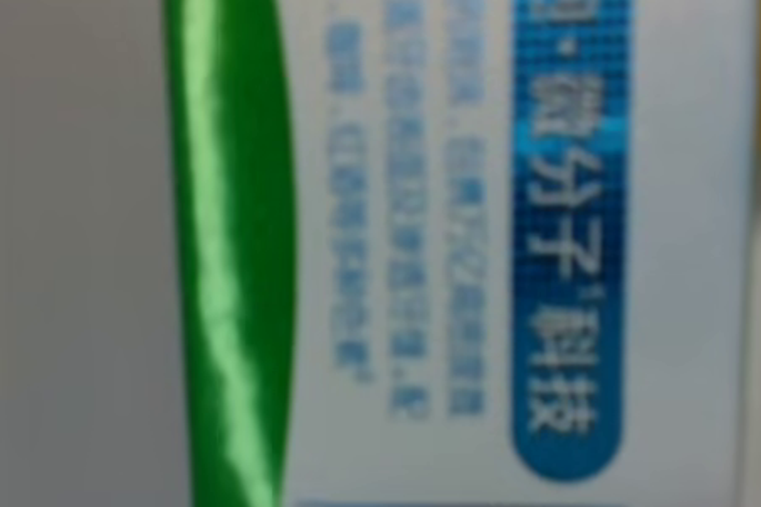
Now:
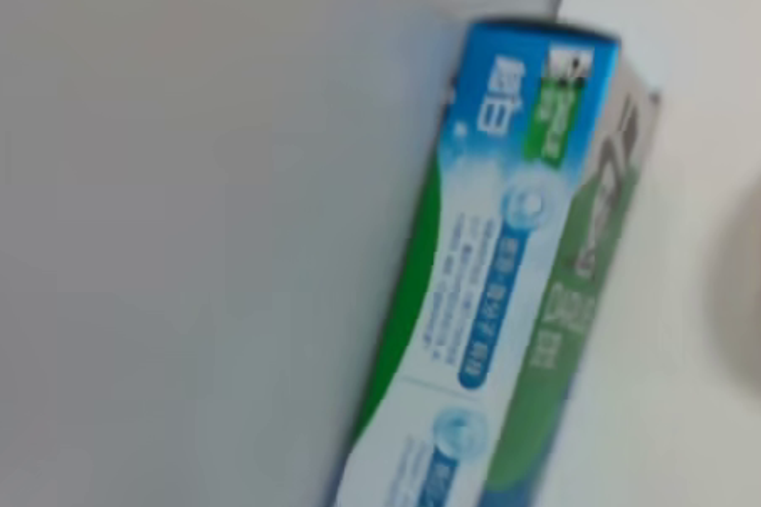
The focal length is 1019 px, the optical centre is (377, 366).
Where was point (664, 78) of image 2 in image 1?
out of view
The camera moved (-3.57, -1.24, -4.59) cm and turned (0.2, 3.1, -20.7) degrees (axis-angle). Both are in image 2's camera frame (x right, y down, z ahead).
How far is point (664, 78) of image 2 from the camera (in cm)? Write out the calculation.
Same point in image 1: out of view, so can't triangulate
Depth ≈ 27.3 cm
